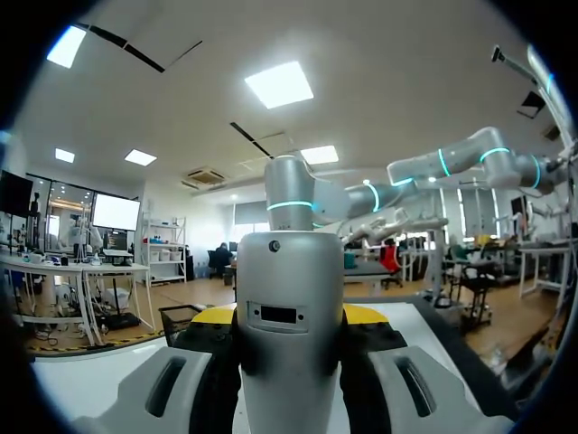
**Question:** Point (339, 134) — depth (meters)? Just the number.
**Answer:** 2.657

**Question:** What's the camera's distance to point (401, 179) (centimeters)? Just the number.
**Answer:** 57.8

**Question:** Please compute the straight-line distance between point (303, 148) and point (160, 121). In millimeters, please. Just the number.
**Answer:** 2375

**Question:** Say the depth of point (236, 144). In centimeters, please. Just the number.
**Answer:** 285.6

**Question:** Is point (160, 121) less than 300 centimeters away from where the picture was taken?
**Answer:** yes

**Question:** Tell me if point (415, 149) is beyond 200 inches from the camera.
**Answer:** no

